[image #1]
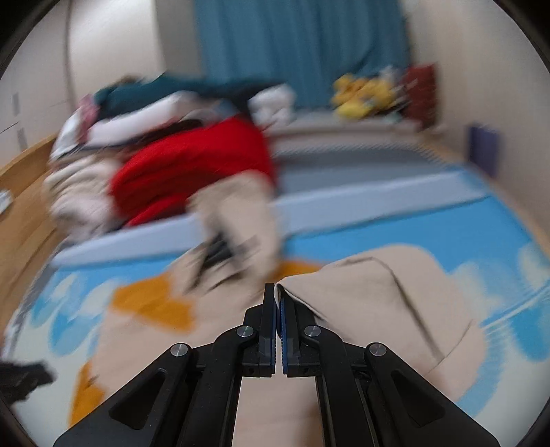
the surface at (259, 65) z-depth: 47.0 inches
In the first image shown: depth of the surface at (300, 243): 18.0 inches
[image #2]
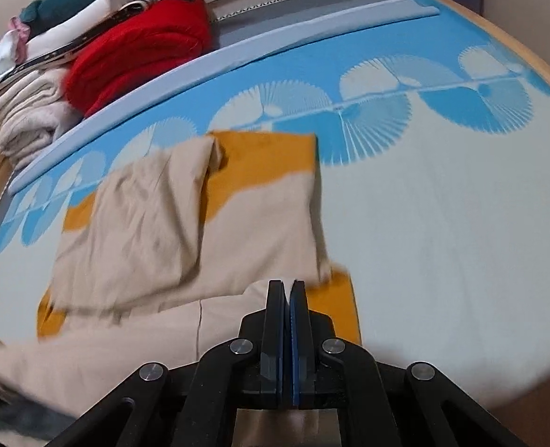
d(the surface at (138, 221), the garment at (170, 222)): 3.1 inches
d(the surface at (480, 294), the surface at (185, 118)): 27.1 inches
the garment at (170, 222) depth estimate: 18.0 inches
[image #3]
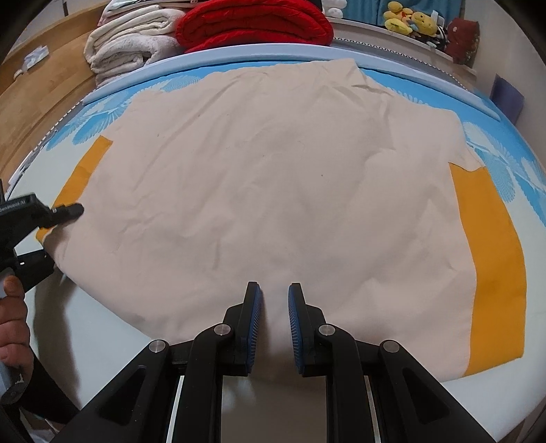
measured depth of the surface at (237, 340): 2.9 inches
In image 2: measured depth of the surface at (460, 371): 9.6 inches
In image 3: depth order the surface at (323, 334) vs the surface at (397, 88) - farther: The surface at (397, 88)
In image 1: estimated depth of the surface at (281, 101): 34.8 inches
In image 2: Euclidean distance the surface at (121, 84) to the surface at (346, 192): 33.8 inches
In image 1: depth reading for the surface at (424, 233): 16.1 inches
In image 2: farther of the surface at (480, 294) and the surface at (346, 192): The surface at (346, 192)
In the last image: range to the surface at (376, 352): 2.5 inches
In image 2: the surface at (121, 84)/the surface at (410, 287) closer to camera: The surface at (410, 287)
